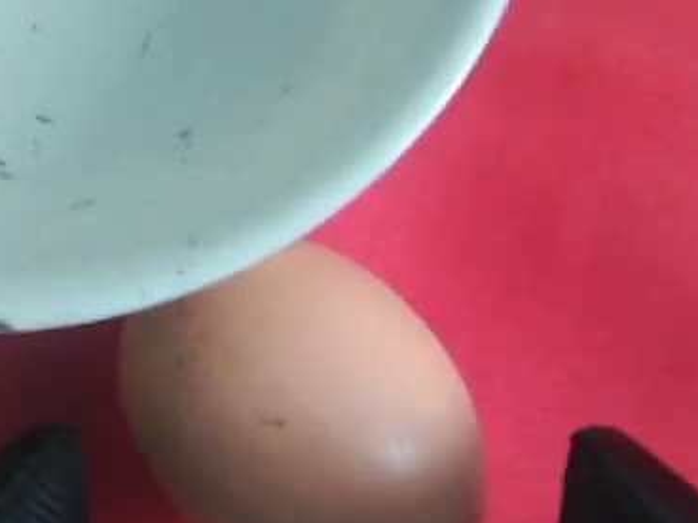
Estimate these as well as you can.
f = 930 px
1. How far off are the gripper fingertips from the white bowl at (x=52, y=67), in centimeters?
8.2 centimeters
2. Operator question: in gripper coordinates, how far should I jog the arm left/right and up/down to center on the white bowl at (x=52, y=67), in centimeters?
4.5 centimeters left, 4.6 centimeters up
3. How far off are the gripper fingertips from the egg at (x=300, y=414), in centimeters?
1.5 centimeters
